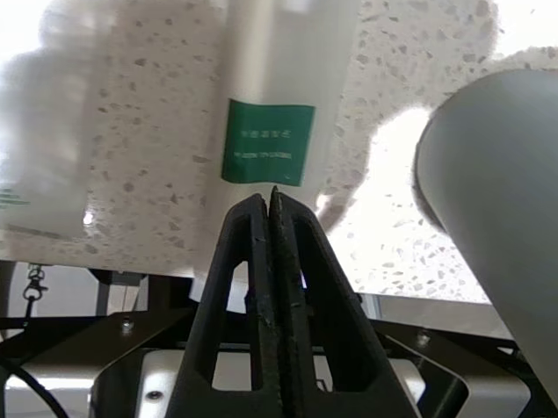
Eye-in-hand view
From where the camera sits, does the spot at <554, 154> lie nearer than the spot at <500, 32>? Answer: yes
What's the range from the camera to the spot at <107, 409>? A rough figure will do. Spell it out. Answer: three hundred fifty-seven millimetres
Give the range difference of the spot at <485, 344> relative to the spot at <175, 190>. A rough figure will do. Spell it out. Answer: two hundred forty-seven millimetres
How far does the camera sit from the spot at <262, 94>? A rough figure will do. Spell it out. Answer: one hundred seventy-eight millimetres
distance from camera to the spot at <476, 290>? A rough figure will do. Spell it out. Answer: two hundred sixty-one millimetres
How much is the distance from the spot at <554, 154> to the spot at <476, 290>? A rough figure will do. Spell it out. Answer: one hundred sixteen millimetres
